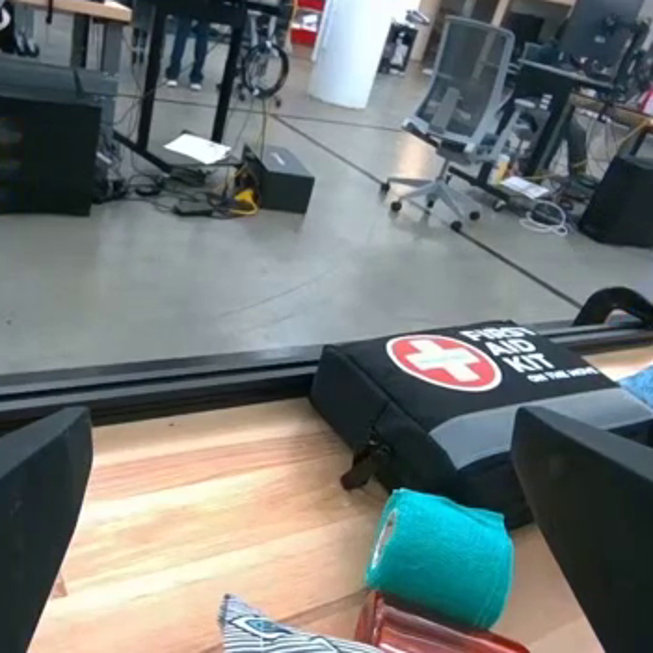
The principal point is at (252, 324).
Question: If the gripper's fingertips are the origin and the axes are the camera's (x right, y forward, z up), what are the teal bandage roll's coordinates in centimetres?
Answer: (6.8, 14.1, -8.3)

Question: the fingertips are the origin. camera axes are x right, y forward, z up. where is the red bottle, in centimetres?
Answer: (4.9, 13.1, -10.1)

